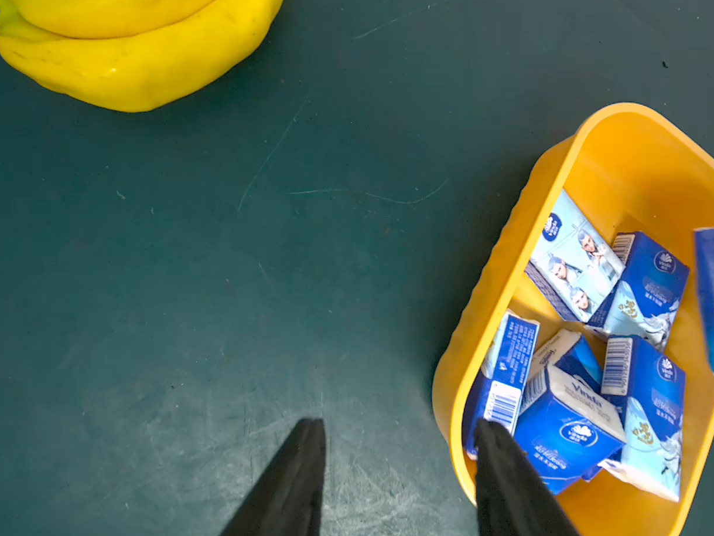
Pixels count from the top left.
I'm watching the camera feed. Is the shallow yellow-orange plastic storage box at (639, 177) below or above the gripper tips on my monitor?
above
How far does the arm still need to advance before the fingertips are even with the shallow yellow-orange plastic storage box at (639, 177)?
about 217 mm
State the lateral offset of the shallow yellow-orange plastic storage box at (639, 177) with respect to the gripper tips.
179 mm to the right
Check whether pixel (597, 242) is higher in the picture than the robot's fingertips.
yes
